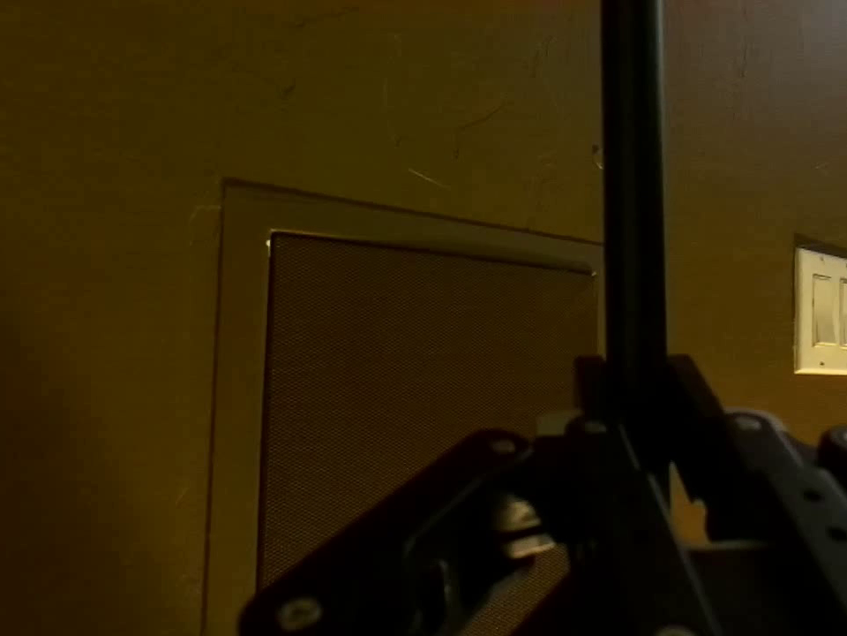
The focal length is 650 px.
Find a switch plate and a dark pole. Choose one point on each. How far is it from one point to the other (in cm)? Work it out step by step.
Switch plate: at (829, 336), depth ≈ 62.1 cm
Dark pole: at (638, 201), depth ≈ 15.0 cm
Offset across the image ≈ 27.3 cm
Depth offset = 62.1 − 15.0 = 47.1 cm
Straight-line distance = √(offset across the image² + depth offset²) = √(27.3² + 47.1²) = 54.4 cm
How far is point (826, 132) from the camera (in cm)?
61.8
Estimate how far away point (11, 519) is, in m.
0.261
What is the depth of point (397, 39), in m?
0.364
